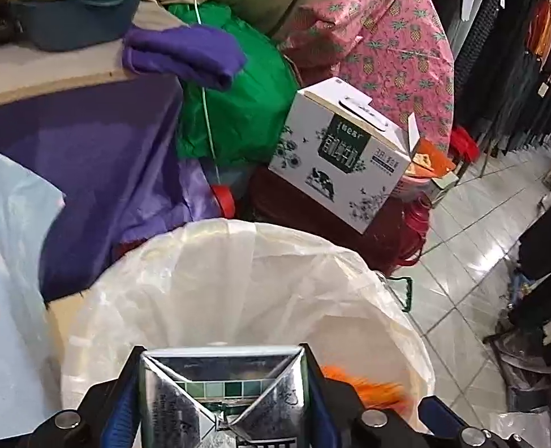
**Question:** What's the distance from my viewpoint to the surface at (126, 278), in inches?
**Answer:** 8.5

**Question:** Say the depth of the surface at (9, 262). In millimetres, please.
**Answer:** 251

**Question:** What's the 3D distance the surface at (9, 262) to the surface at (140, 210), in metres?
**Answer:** 0.470

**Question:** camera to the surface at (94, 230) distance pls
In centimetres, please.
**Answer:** 68.9

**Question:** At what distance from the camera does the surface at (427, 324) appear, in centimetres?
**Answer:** 131.9

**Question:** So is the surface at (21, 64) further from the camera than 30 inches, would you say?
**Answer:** no

